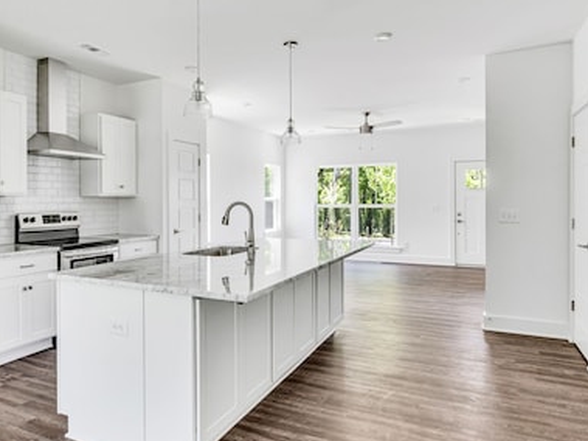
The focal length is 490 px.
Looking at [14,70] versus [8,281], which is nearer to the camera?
[8,281]

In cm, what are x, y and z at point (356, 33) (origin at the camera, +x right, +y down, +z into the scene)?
(50, -156, 418)

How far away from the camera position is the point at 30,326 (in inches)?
148

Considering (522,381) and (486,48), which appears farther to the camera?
(486,48)

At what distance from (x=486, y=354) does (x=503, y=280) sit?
95 cm

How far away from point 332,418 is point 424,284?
16.5 ft

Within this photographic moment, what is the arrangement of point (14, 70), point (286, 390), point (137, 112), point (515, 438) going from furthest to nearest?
point (137, 112)
point (14, 70)
point (286, 390)
point (515, 438)

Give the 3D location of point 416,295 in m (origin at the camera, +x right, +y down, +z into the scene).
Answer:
(1.57, 0.99, 6.81)

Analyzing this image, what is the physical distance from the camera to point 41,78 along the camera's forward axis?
14.5 feet

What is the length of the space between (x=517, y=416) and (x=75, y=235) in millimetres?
3933

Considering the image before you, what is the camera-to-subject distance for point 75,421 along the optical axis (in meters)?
2.49

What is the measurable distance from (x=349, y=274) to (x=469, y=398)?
5384 millimetres

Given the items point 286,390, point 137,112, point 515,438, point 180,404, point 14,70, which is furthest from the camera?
point 137,112

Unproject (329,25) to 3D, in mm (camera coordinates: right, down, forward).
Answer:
(267, -1554, 3958)

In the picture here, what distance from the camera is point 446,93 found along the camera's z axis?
22.1 feet

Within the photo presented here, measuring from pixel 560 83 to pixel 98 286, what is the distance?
4374 mm

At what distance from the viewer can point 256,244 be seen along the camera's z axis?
4.07 meters

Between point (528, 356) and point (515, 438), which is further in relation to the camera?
point (528, 356)

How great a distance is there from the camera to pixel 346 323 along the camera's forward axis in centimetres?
520

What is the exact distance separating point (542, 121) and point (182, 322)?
399 cm

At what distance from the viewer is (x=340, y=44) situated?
4.43 m

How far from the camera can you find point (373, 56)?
15.9 feet

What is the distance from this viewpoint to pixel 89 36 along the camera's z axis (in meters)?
3.94
